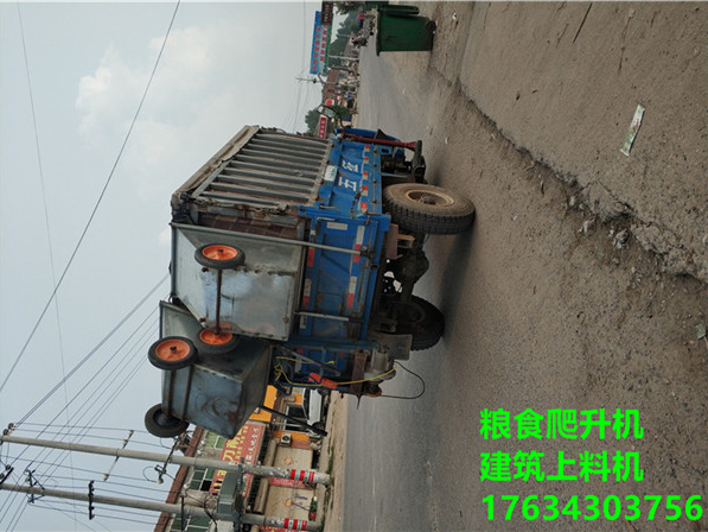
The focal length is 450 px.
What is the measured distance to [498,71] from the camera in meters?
5.22

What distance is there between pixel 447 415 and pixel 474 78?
4.49 m

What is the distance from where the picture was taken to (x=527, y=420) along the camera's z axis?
339cm

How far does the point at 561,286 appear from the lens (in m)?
3.20

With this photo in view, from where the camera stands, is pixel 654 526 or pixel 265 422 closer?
pixel 654 526

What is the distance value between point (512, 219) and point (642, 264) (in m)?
1.73

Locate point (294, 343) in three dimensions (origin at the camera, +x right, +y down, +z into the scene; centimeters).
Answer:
(-67, 88, 504)

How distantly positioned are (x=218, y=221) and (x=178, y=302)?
114cm

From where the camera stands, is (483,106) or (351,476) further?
(351,476)

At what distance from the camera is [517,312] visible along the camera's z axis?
12.5 ft

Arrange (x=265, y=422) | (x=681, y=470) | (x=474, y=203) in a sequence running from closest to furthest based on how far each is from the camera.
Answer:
(x=681, y=470) → (x=474, y=203) → (x=265, y=422)

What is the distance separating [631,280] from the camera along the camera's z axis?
2573 mm

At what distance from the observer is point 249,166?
5.88 metres

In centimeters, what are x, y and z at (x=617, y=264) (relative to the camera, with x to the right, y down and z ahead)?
(160, -1, 271)

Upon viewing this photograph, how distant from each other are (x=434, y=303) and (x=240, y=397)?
343 centimetres

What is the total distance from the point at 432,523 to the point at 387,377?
5.72 ft

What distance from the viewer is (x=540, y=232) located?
3.64 m

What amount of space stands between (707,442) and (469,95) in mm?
5422

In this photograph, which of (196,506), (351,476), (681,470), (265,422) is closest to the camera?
(681,470)

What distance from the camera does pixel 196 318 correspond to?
4587 mm

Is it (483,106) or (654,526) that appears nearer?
(654,526)

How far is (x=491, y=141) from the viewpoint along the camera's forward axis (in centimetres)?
510

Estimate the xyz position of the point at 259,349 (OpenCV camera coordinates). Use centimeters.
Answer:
(-99, 87, 465)
